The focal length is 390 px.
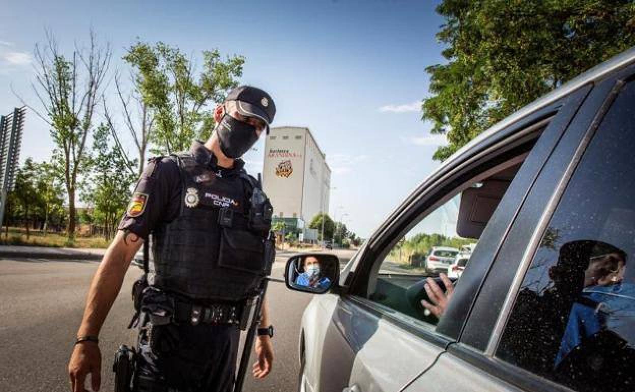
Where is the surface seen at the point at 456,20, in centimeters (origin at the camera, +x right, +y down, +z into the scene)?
(416, -527, 1162)

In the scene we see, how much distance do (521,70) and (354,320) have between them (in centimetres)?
843

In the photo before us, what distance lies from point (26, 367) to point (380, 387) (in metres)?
3.64

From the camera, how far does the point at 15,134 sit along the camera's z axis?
50.7 feet

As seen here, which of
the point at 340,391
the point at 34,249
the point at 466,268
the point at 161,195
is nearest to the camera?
the point at 466,268

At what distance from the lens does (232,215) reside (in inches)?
81.2

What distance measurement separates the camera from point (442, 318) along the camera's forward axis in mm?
1004

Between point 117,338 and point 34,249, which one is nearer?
point 117,338

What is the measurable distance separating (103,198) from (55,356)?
20336mm

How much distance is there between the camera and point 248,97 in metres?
2.44

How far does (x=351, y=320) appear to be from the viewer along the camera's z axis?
59.8 inches

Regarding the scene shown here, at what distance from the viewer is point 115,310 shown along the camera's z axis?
6027 millimetres

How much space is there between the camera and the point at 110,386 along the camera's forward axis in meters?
3.14

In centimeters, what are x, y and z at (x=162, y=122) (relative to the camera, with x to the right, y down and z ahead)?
(-847, -398, 2112)

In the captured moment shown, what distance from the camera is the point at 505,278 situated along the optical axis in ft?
2.66

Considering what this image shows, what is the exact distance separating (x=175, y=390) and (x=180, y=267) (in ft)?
1.81

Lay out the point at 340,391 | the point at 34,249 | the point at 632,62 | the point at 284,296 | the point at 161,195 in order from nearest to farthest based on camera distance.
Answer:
1. the point at 632,62
2. the point at 340,391
3. the point at 161,195
4. the point at 284,296
5. the point at 34,249

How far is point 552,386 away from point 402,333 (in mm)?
520

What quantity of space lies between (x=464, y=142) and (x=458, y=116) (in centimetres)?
78

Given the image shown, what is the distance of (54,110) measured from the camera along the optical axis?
19.8 metres

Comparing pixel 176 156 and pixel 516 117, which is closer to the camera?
pixel 516 117

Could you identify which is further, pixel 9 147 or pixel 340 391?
pixel 9 147

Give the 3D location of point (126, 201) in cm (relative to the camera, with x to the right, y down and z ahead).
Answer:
(-1086, 33, 2211)
